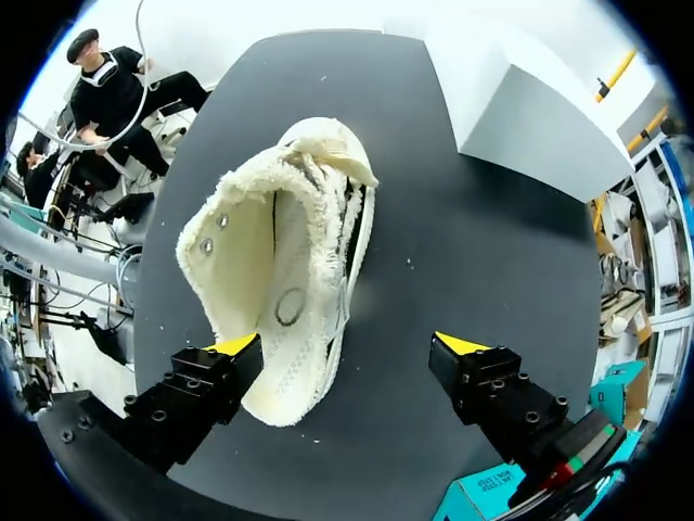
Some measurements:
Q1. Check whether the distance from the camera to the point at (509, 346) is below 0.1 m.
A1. No

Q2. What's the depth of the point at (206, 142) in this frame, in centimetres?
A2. I'd estimate 23.8 cm.

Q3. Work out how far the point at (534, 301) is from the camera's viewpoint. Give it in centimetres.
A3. 19.2 cm, roughly.

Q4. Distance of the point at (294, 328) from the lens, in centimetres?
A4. About 17.7 cm from the camera.

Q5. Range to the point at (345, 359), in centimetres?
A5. It's roughly 18.2 cm from the lens.

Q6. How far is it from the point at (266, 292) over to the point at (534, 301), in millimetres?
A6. I'd say 280 mm.

